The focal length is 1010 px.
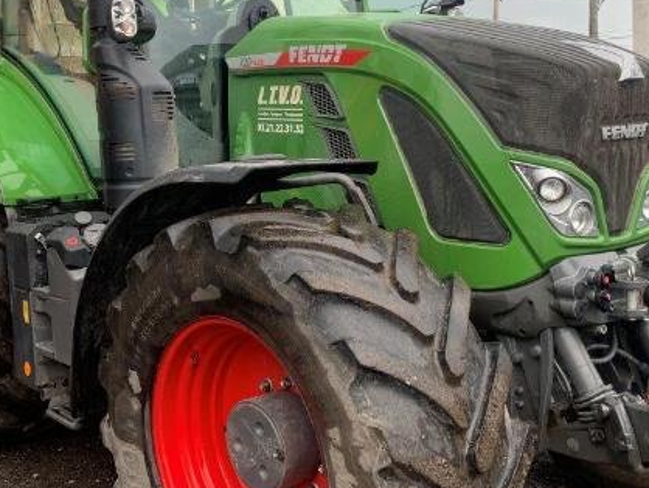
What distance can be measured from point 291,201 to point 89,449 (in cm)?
196

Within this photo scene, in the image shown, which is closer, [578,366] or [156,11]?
[578,366]

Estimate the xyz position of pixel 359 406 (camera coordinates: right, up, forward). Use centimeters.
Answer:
(7, -35, 224)

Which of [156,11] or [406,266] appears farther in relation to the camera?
[156,11]

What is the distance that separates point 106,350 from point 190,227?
24.3 inches

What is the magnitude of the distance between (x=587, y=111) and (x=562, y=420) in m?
0.84

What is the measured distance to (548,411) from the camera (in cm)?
279

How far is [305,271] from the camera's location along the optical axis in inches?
93.0

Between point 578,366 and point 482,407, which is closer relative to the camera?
point 482,407

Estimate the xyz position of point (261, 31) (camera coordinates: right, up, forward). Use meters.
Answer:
(-0.21, 0.72, 3.39)

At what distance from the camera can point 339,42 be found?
305 centimetres

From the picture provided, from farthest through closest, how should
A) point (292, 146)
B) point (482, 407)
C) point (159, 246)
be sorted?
1. point (292, 146)
2. point (159, 246)
3. point (482, 407)

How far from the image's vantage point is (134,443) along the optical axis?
295cm

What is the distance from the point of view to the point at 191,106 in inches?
141

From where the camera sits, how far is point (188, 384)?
9.60 feet

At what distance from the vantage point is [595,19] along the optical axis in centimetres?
2553

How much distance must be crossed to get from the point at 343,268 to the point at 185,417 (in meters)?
0.86

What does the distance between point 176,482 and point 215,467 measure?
12 cm

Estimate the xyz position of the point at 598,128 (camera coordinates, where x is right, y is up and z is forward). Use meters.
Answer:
(0.76, 0.32, 2.87)

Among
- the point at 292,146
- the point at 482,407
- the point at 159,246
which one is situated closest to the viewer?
the point at 482,407

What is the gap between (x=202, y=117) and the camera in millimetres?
3580

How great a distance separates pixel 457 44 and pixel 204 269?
37.9 inches

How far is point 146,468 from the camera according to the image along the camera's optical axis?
2.94 m
